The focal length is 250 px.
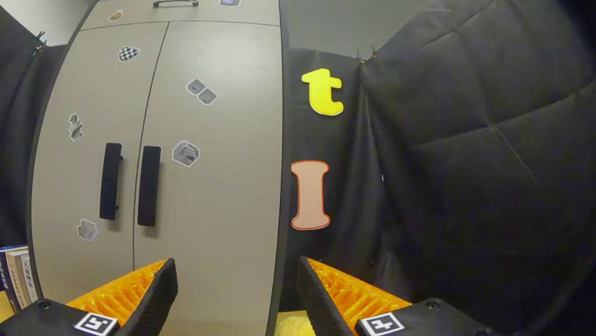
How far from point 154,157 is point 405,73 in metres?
0.943

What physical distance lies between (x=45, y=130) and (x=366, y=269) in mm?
1211

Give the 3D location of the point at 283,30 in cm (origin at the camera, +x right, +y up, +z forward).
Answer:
(-1.5, 33.9, 46.9)

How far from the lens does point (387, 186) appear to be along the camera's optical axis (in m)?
0.997

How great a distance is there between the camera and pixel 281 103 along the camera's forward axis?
0.434 m

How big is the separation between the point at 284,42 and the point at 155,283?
517 mm

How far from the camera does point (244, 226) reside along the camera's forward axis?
0.389 m

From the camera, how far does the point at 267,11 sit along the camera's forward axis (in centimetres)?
47.6

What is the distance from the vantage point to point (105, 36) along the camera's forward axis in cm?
35.6

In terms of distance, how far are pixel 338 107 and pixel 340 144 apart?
7.95 inches

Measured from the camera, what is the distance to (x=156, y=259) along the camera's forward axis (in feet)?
1.123

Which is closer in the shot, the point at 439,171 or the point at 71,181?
the point at 71,181

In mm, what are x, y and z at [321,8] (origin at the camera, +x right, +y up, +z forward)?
(247, 1280, 1448)

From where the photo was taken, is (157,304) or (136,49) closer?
(157,304)

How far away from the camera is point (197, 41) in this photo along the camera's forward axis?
415 mm

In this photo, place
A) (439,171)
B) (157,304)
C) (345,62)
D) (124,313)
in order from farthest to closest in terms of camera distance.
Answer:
(345,62)
(439,171)
(157,304)
(124,313)

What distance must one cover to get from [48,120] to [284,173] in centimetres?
50.1

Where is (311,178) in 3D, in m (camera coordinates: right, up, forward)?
(0.056, -0.048, 1.036)

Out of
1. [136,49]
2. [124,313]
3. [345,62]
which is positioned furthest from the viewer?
[345,62]

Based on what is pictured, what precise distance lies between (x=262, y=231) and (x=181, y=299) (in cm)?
20.3

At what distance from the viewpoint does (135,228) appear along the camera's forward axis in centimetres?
34.0

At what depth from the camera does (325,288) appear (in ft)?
0.369

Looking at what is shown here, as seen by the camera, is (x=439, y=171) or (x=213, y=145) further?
(x=439, y=171)
